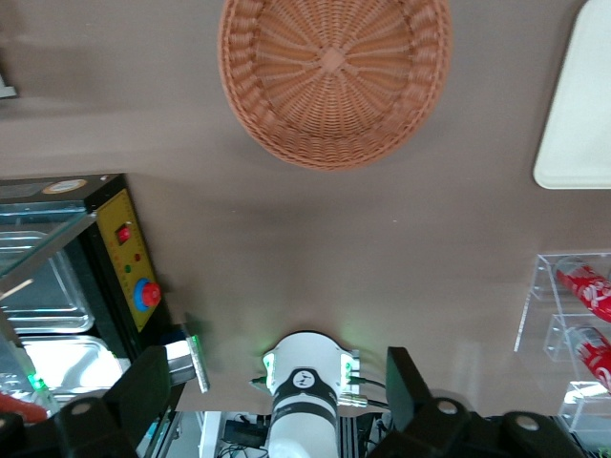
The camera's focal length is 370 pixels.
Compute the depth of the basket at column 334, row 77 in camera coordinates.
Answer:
About 51.7 cm
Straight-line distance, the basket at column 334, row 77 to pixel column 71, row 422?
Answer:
About 50.8 cm
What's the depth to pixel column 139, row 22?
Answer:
About 50.4 cm
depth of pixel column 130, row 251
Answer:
About 60.7 cm
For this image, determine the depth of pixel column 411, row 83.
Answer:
About 50.9 cm
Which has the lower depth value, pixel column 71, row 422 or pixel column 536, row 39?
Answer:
Pixel column 71, row 422
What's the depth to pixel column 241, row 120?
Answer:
About 50.5 cm
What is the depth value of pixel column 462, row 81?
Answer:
About 52.1 cm
